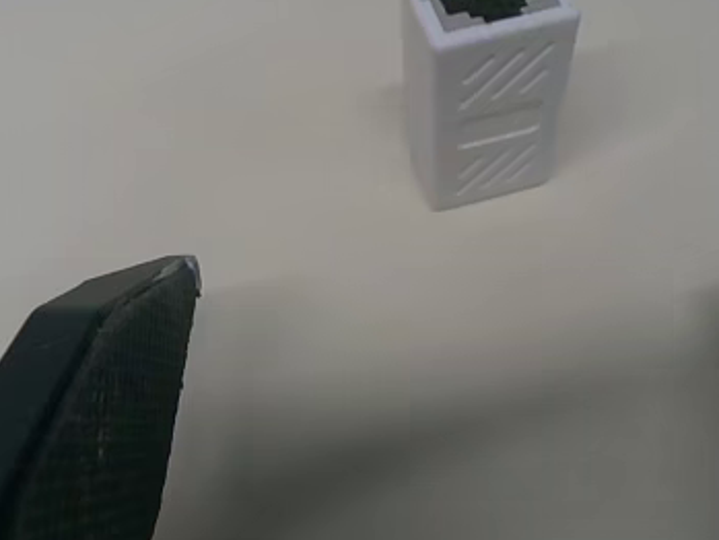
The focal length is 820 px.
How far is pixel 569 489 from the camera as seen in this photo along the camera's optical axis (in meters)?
0.102

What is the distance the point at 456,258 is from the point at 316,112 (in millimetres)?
36

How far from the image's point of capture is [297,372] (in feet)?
0.367

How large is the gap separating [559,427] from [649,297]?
0.024 meters

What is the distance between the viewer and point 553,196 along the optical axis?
0.125 m

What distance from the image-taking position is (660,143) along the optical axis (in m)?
0.127

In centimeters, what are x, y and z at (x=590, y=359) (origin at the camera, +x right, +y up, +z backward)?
(3.2, -1.2, -11.1)

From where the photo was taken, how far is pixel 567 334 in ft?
0.371

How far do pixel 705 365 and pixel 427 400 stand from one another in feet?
0.125

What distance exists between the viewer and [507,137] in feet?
0.374

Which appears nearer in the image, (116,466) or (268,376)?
(116,466)

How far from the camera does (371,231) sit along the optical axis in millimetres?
124

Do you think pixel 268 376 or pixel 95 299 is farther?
pixel 268 376

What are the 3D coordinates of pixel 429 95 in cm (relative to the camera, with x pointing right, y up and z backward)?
(0.9, 2.3, -10.6)

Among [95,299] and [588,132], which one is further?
[588,132]

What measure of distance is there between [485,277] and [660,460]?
0.035m

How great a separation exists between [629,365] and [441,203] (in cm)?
3.6

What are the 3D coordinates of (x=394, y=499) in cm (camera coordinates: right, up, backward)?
(0.4, -2.8, -10.3)

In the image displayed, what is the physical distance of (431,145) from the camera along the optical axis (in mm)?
114

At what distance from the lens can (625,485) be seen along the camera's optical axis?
10.1cm

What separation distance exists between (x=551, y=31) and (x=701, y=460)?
0.190 feet
